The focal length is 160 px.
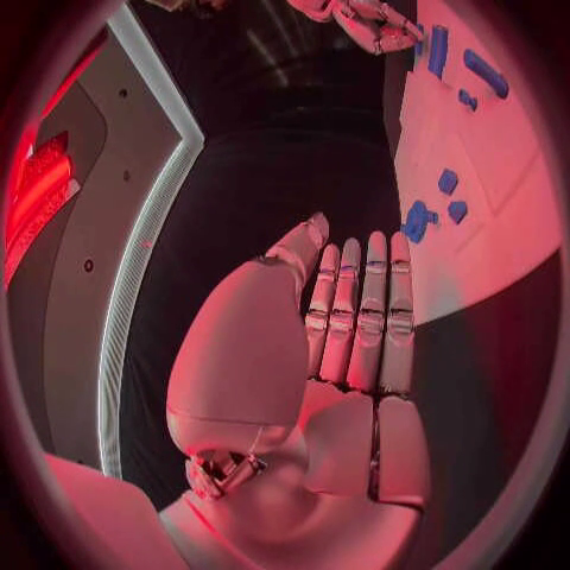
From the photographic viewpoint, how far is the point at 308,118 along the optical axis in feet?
3.63

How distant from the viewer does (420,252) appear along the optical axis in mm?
207

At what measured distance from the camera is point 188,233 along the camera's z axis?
3.314 feet

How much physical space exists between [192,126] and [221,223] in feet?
4.08

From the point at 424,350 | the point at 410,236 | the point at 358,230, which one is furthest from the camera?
the point at 358,230

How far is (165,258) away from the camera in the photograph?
100.2 cm

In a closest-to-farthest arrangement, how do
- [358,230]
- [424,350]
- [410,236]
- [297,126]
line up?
[424,350]
[410,236]
[358,230]
[297,126]

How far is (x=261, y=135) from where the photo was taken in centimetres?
116.0

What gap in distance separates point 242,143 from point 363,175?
1050 millimetres

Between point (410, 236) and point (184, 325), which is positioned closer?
point (410, 236)

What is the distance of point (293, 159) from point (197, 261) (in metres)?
0.83

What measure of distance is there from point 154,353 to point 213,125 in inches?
72.00

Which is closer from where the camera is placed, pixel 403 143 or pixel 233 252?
pixel 403 143

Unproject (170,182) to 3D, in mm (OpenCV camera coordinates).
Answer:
(-1075, -761, 1155)

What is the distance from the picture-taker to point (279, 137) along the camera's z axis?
1094 mm

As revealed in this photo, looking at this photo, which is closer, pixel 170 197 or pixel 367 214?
pixel 367 214

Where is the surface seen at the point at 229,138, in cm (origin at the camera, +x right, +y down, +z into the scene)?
(-55.8, -116.5, 129.4)

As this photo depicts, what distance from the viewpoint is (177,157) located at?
117.4 cm

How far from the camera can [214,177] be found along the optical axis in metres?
1.13

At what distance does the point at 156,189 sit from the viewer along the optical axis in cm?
104.1

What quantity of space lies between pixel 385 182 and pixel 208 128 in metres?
1.81

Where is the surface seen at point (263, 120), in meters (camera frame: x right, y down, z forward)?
(-0.222, -1.281, 1.251)

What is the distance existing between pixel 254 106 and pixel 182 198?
0.97 m
